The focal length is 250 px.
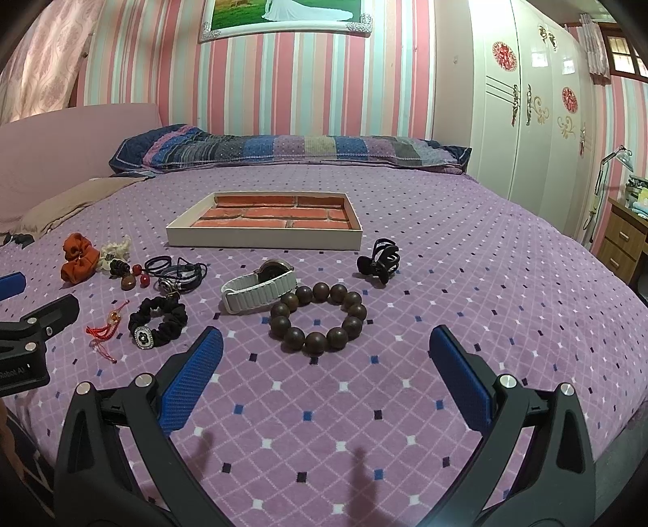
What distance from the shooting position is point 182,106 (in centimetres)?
155.6

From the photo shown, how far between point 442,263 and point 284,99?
5.908 feet

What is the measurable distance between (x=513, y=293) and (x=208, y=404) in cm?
38.8

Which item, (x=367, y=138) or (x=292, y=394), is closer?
(x=292, y=394)

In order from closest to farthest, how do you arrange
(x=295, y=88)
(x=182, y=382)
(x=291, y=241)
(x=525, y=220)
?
(x=182, y=382)
(x=291, y=241)
(x=525, y=220)
(x=295, y=88)

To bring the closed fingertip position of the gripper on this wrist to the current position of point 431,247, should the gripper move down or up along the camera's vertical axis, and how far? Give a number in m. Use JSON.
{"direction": "up", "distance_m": 0.054}

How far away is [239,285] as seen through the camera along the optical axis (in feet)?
0.907

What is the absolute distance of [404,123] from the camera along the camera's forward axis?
169.9cm

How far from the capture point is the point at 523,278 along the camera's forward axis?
1.042 ft

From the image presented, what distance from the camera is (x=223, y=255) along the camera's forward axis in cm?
36.0

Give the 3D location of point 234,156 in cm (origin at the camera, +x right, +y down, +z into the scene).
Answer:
(-47.2, -53.4, 118.9)

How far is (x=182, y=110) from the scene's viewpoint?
157.4 cm

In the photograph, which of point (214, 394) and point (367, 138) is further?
point (367, 138)

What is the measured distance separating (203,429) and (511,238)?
655mm

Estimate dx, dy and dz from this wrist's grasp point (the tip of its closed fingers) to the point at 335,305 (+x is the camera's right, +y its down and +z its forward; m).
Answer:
(0.011, 0.015, 0.141)

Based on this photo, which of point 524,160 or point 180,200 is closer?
point 180,200

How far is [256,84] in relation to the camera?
153.2 cm

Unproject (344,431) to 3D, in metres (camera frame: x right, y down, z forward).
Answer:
(0.015, 0.127, 0.151)

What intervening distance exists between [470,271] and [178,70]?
2.391 metres

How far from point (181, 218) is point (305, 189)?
1.305 ft

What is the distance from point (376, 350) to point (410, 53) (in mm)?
2163

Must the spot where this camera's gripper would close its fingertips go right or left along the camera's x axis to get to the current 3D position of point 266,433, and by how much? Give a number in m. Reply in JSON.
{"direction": "left", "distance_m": 0.043}

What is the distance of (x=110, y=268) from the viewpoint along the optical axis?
28.3cm

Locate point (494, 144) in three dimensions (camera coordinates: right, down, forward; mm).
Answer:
(1070, -709, 1186)

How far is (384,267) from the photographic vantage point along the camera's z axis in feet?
0.975

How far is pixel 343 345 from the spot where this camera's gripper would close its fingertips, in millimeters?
93

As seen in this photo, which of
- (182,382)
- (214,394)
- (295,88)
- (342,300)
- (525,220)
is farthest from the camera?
(295,88)
